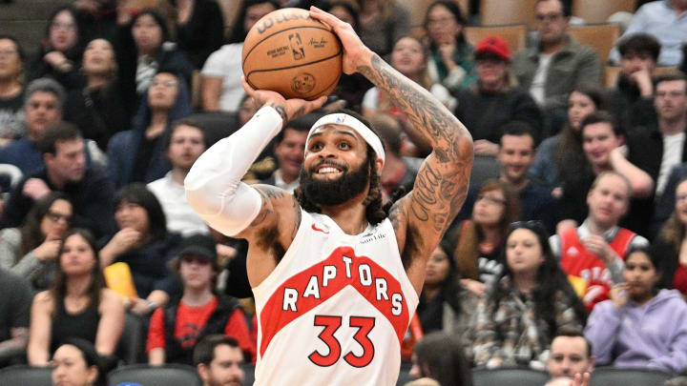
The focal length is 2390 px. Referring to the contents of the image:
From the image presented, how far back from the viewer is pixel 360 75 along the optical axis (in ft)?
62.1

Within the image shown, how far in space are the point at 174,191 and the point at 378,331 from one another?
26.2 feet

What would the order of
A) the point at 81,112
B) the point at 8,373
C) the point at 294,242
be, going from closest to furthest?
the point at 294,242
the point at 8,373
the point at 81,112

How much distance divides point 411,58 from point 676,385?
6443 millimetres

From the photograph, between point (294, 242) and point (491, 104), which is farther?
point (491, 104)

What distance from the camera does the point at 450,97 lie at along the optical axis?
1877 cm

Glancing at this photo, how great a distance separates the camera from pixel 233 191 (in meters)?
8.60

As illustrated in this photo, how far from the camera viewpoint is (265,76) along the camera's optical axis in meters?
9.20

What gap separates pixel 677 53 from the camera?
20074 millimetres

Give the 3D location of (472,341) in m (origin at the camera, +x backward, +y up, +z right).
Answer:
(-14.17, -0.88, 0.77)

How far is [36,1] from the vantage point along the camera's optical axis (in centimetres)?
2437

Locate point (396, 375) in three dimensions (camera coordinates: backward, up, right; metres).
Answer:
(-9.17, -0.70, 0.20)

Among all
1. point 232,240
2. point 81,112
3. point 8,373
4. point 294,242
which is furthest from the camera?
point 81,112

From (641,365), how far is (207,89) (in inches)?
281

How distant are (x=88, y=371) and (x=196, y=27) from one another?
8003 mm

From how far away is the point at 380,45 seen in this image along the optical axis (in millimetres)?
20346

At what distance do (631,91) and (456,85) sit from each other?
1593 millimetres

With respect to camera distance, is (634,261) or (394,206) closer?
(394,206)

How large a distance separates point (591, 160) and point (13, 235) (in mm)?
3989

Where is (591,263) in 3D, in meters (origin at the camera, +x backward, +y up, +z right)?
(-14.98, -0.44, 1.55)

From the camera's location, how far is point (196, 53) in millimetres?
21330

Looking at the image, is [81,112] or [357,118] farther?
[81,112]

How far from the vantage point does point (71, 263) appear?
14.7 m
